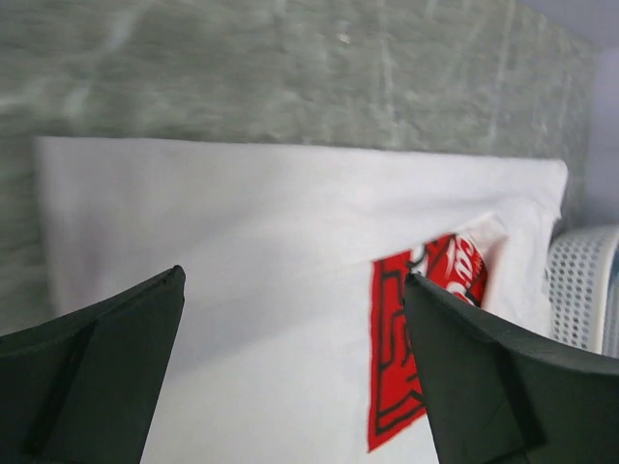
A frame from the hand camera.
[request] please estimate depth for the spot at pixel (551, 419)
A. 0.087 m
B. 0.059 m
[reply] B
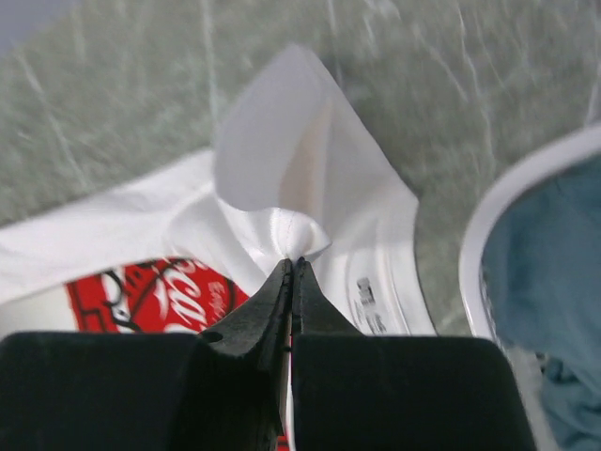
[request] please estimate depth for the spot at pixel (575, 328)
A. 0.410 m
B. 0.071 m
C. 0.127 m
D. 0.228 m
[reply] D
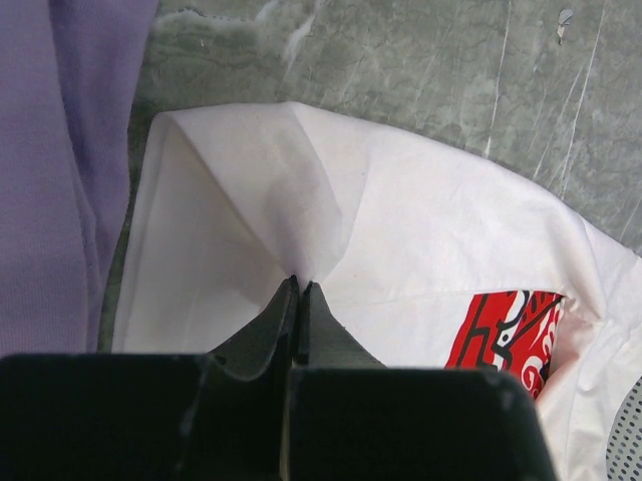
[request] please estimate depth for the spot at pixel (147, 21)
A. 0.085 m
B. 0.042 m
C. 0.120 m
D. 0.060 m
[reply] C
